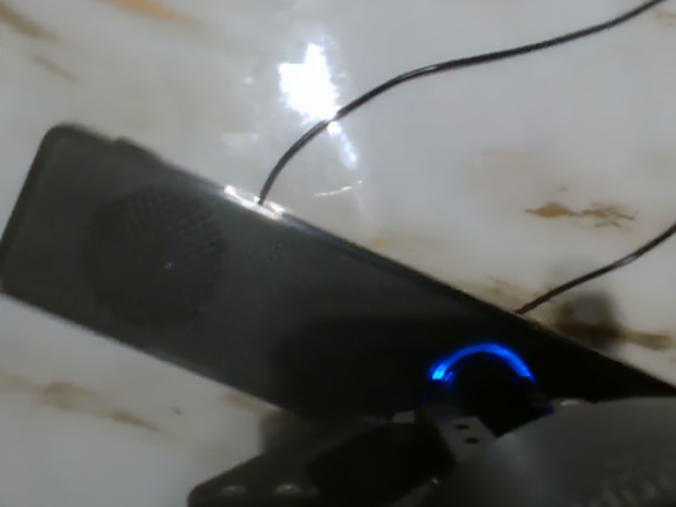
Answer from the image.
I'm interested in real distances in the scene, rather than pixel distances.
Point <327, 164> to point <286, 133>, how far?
0.8 inches
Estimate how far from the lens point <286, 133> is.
10.6 inches
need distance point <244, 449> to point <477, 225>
5.2 inches
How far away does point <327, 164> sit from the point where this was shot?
10.7 inches
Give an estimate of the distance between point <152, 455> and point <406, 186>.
5.9 inches
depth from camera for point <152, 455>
10.9 inches
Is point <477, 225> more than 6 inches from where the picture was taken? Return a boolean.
true
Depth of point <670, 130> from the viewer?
10.9 inches
